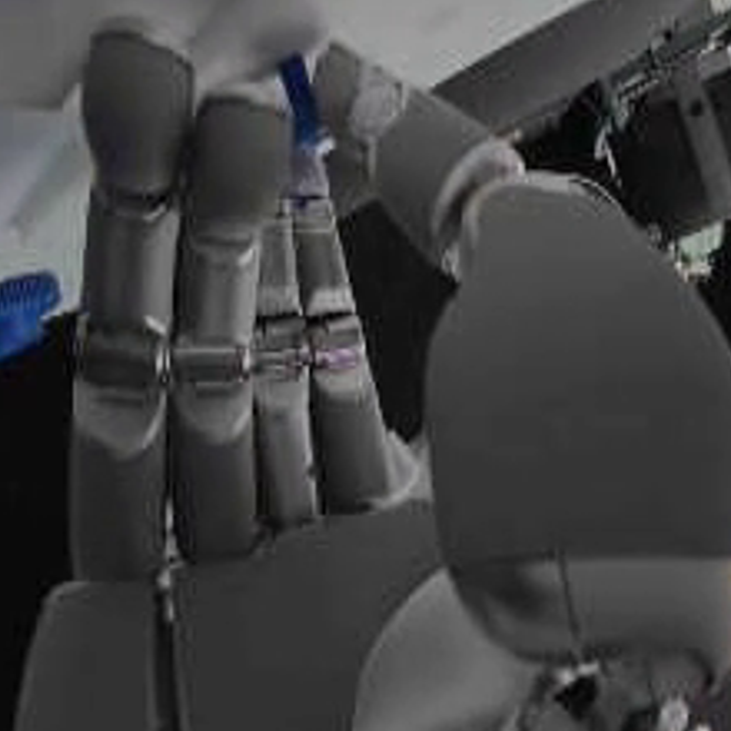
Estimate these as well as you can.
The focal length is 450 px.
Point <726, 124> and point <466, 28>: distance? I need it in cm.
116.4 centimeters
Which is farther out, point <726, 124> or point <224, 18>?
point <726, 124>
Is it point <466, 28> or point <639, 137> that's closer to the camera?
point <466, 28>
Could you estimate how far point <234, 274> is from the camera? I need it in cm.
8.4 centimeters
camera to point <61, 147> distance pls
I need it in cm.
9.8 centimeters
So how far away from us is point <712, 147> in this picture? I need it in cm.
86.1 centimeters
What's the 3D distance point <234, 274> to point <639, 137>? I need it in cm.
126.6 centimeters
